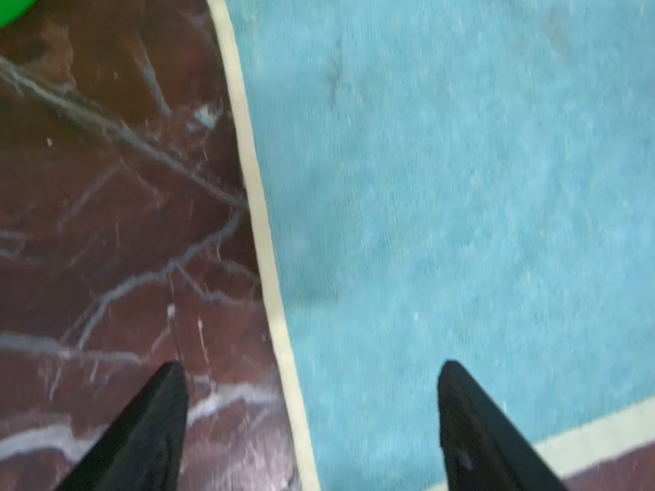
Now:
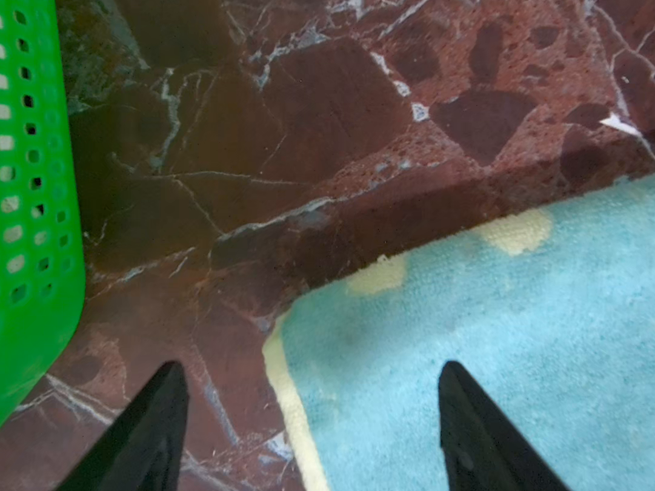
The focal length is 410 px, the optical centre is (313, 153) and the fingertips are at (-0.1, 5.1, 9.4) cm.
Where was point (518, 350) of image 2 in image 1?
[379, 29]
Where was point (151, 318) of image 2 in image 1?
[101, 11]
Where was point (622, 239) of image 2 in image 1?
out of view
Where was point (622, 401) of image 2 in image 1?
[444, 69]
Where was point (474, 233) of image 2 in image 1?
out of view
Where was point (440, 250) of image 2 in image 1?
out of view
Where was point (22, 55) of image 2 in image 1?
out of view
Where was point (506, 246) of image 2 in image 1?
out of view
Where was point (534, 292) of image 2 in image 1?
out of view
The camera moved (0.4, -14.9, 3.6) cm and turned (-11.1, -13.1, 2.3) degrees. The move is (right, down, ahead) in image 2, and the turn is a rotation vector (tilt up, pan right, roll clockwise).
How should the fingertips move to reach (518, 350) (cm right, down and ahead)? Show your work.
Match in image 1: (379, 29)
Lens distortion: small
Without the rotation = (379, 29) rotated by (11.1, 13.1, -2.3) degrees = (484, -82)
Shift in y = -82 - 350 = -432 px
Pixels from centre = -82 - 153 = -235 px
Depth = (focal length · move down - pixels from centre · move ahead) / shift = (410 · (-14.9) - (-235) · 3.6) / (-432) = (-6109 - (-846)) / (-432) = -5263 / (-432) = 12.2 cm
Right of the camera ≈ 6.1 cm
Down from the camera ≈ 5.5 cm
From the fingertips = (right, down, depth) - fingertips = (6.1, 5.5, 12.2) - (-0.1, 5.1, 9.4) = (6.2, 0.4, 2.8) cm
Between the fingers? no
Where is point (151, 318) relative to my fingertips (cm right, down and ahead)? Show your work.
Match in image 1: (101, 11)
Lens distortion: small
Without the rotation = (101, 11) rotated by (11.1, 13.1, -2.3) degrees = (190, -61)
Shift in y = -61 - 318 = -379 px
Pixels from centre = -61 - 153 = -214 px
Depth = (focal length · move down - pixels from centre · move ahead) / shift = (410 · (-14.9) - (-214) · 3.6) / (-379) = (-6109 - (-770.4)) / (-379) = -5338.6 / (-379) = 14.1 cm
Right of the camera ≈ -5.6 cm
Down from the camera ≈ 5.3 cm
From the fingertips = (right, down, depth) - fingertips = (-5.6, 5.3, 14.1) - (-0.1, 5.1, 9.4) = (-5.5, 0.2, 4.7) cm
Between the fingers? no
